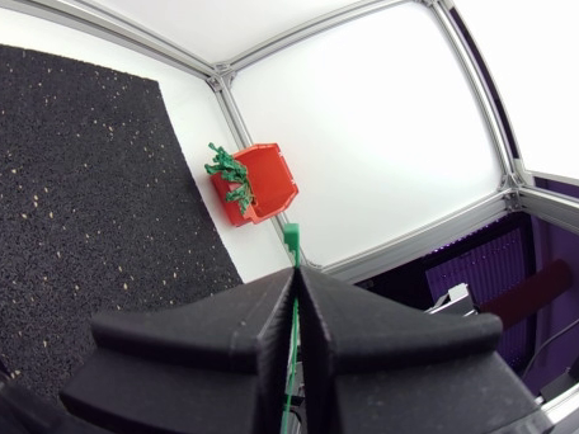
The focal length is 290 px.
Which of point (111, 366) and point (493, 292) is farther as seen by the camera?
point (493, 292)

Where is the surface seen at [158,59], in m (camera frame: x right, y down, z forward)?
(-0.296, -0.345, 0.522)

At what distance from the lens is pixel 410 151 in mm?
787

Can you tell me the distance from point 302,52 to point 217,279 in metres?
0.692

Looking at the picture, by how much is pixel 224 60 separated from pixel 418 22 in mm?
622

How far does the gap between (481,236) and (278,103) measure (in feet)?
8.387

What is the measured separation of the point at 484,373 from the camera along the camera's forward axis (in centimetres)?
3.4

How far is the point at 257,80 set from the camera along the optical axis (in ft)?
2.665

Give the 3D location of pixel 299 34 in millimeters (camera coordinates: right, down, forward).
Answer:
(26, -538, 731)

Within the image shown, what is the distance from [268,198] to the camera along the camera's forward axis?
762 mm

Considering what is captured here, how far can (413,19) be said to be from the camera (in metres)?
0.678

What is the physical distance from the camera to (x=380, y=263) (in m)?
0.844

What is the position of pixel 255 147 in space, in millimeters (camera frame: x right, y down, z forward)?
(-69, -140, 569)

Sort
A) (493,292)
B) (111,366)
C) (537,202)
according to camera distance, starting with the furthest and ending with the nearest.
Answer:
(493,292)
(537,202)
(111,366)

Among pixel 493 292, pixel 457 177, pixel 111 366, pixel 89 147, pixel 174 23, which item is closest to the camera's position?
pixel 111 366

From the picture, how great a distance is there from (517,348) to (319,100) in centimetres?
387.0

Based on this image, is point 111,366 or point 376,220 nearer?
point 111,366

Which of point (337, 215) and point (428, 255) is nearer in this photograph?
point (337, 215)

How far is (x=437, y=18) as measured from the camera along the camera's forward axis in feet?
2.165

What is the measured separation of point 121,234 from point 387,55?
2.704ft

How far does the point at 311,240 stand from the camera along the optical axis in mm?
905

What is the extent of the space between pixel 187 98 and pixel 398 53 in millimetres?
617

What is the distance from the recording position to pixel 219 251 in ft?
1.616
